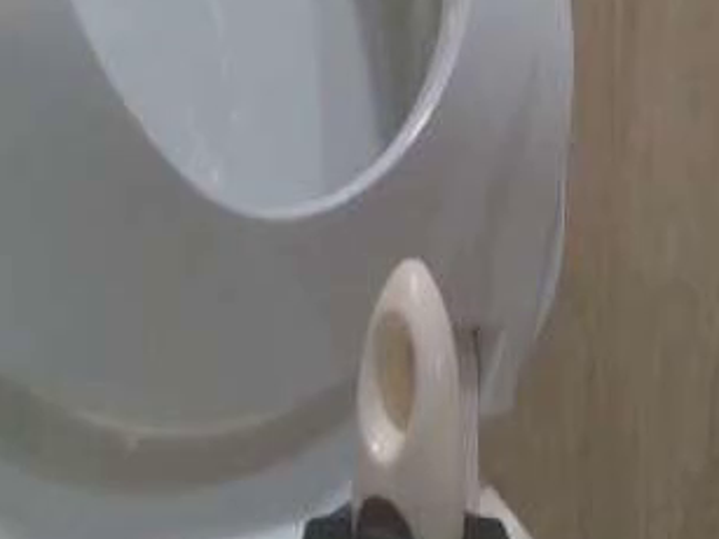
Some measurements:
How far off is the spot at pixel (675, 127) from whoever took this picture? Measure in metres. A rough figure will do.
0.71 metres.
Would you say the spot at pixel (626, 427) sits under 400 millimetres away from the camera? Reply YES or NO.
NO.
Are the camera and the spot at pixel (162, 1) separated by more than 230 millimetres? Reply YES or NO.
YES.
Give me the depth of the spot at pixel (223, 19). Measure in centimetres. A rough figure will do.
37 centimetres.
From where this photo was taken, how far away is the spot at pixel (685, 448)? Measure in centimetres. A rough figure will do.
69 centimetres.
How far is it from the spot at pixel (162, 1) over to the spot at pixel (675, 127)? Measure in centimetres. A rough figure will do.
53 centimetres.
